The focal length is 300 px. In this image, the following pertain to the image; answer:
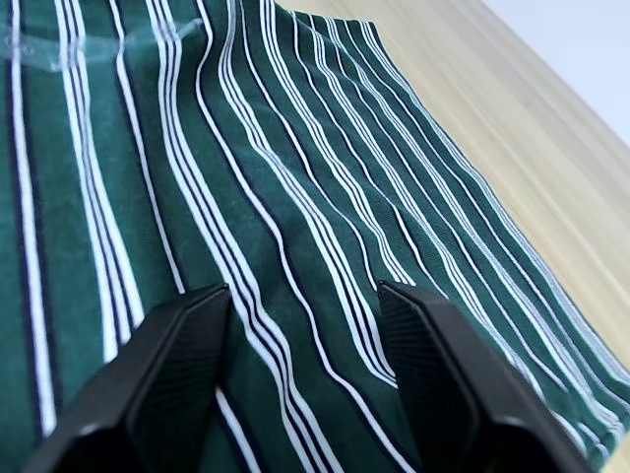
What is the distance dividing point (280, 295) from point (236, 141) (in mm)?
77

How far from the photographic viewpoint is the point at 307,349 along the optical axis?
96mm

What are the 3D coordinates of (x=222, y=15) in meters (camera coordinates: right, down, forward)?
(-0.048, -0.126, 0.158)

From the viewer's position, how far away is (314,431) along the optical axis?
85 mm

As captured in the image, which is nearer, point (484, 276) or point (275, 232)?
point (275, 232)

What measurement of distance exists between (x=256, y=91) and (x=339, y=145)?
54mm

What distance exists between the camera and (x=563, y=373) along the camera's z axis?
0.473 ft

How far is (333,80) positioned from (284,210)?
0.439ft

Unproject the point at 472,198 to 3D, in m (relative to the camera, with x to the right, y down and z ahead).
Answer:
(0.102, -0.036, 0.194)

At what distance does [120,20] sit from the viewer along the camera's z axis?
0.417 feet

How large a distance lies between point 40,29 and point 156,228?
9.5 centimetres

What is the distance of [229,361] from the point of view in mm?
89

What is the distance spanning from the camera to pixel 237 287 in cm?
9.9

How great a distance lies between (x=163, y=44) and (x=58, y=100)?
0.053m

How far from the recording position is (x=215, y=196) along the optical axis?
0.117m

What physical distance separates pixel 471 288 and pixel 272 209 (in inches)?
4.34

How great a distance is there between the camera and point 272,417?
0.084m

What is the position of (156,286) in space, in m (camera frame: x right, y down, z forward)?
(-0.048, 0.010, 0.090)

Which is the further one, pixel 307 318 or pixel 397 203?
pixel 397 203

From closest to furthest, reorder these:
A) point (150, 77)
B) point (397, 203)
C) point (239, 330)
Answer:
1. point (239, 330)
2. point (150, 77)
3. point (397, 203)

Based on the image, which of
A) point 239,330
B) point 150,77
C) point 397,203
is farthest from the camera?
point 397,203

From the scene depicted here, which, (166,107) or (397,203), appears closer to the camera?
(166,107)

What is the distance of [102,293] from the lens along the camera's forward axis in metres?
0.082
